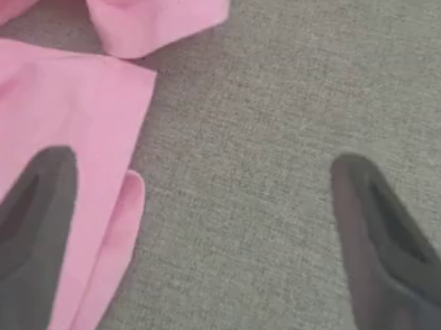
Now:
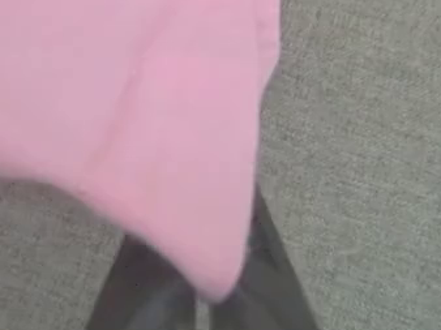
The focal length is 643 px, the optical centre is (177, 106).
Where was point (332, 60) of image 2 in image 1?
hidden
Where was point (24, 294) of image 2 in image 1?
out of view
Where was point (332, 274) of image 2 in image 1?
out of view
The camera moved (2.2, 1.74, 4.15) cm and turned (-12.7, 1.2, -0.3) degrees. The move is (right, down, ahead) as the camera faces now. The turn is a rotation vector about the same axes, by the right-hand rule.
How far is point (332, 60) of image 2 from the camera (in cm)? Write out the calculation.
Match in image 1: hidden, so can't triangulate
Depth ≈ 15.1 cm
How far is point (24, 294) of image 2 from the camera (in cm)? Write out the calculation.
Match in image 1: out of view, so can't triangulate
Depth ≈ 13.5 cm
